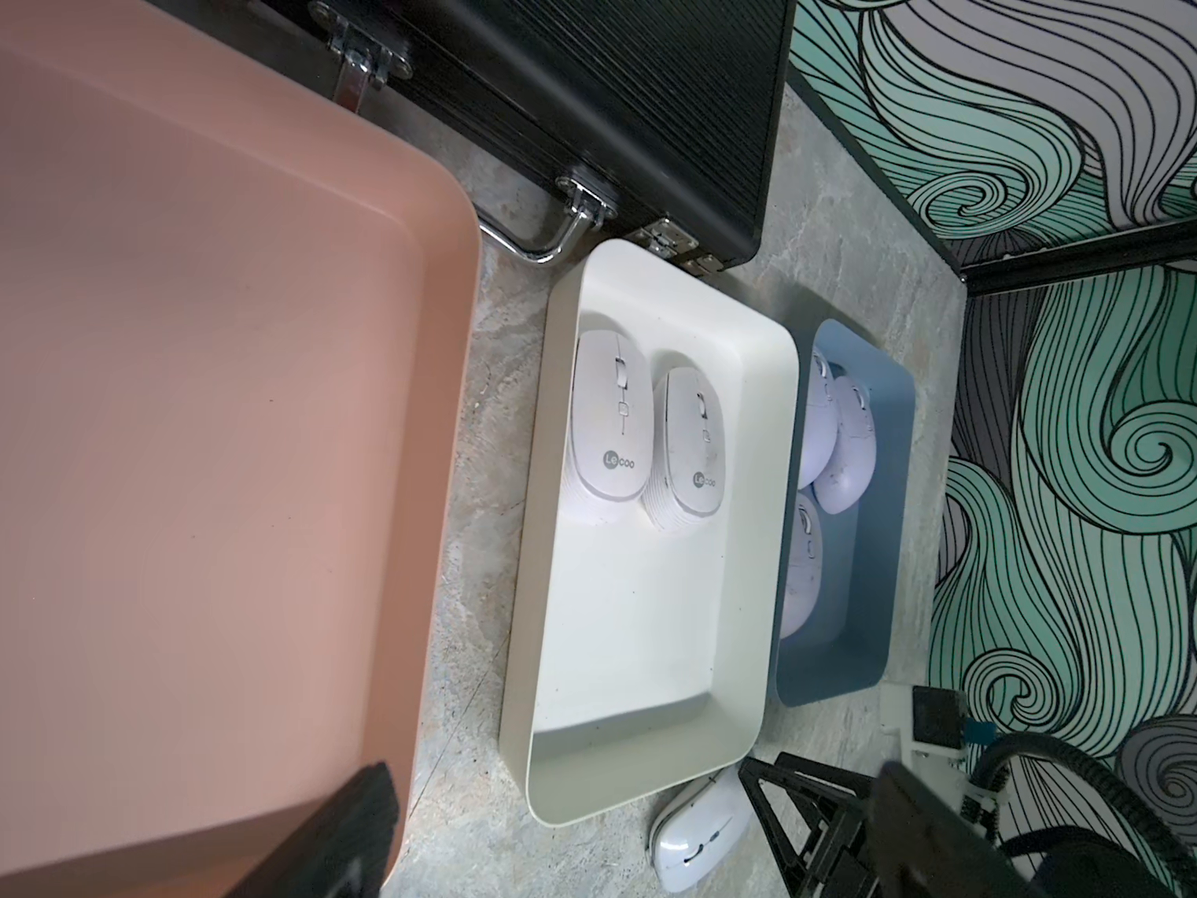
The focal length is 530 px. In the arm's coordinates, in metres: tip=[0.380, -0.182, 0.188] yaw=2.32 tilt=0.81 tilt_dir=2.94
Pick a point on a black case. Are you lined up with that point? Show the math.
Black case: at (632, 90)
Where the gripper would land if lowered vertically: (365, 596)
Error right in the image ≈ 0.093 m
Error up in the image ≈ 0.206 m
Image right, in the arm's axes = (cos(yaw), sin(yaw)) = (cos(2.32), sin(2.32)) = (-0.681, 0.732)
Image up, in the arm's axes = (-sin(yaw), cos(yaw)) = (-0.732, -0.681)
Move = error right · image right + error up · image up = 0.093 · (-0.681, 0.732) + 0.206 · (-0.732, -0.681) = (-0.214, -0.072) m
Goal = tip + move = (0.380, -0.182) + (-0.214, -0.072) = (0.166, -0.254) m
Length of the move = √((-0.214)² + (-0.072)²) = 0.226 m
Lined up (within 0.02 m)? 0.226 ≥ 0.02, so no
